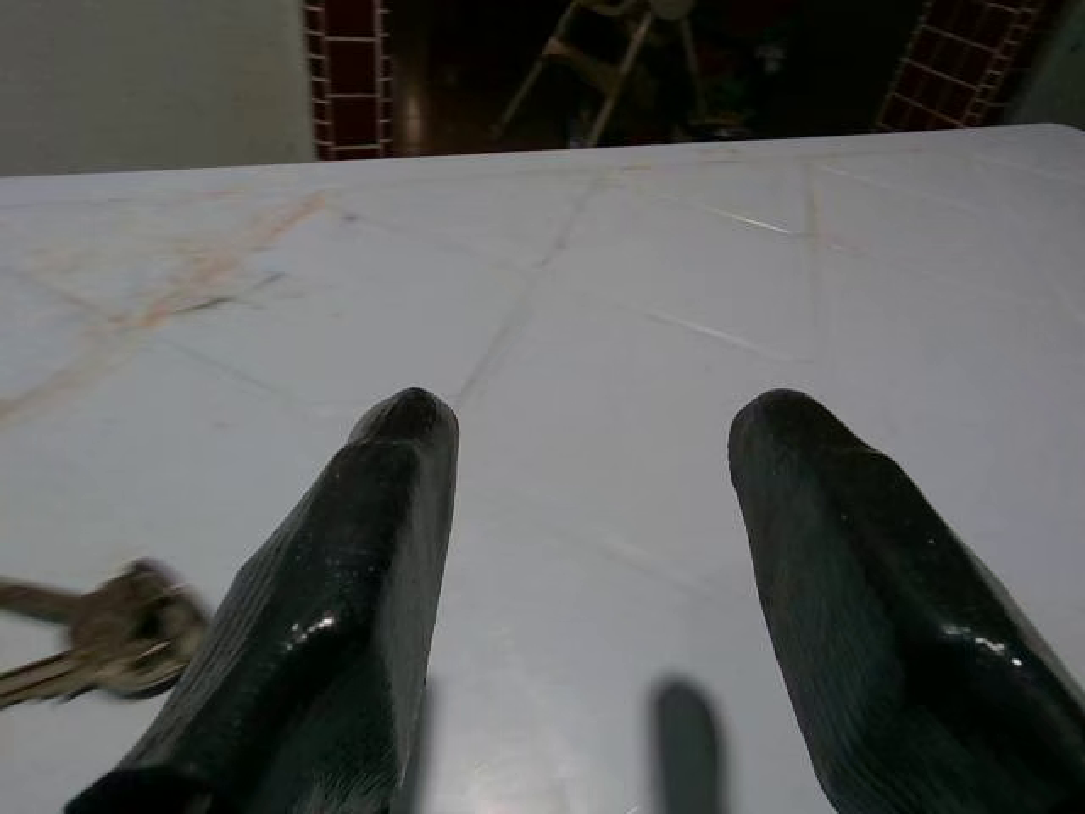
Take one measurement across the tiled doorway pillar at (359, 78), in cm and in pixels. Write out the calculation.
Physical size ≈ 7.4 cm
Endpoints: (311, 80), (391, 78)
Apparent size = √((391 − 311)² + (80 − 78)²) = 80 px
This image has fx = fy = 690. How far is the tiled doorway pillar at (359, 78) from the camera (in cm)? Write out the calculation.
Depth = focal length × physical size ÷ apparent size = 690 × 7.4 ÷ 80 = 63.8 cm
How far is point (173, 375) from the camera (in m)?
0.21
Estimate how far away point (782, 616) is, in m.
0.08
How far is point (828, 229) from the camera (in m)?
0.36
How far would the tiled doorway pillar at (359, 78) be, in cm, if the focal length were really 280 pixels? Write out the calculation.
Depth = focal length × physical size ÷ apparent size = 280 × 7.4 ÷ 80 = 25.9 cm
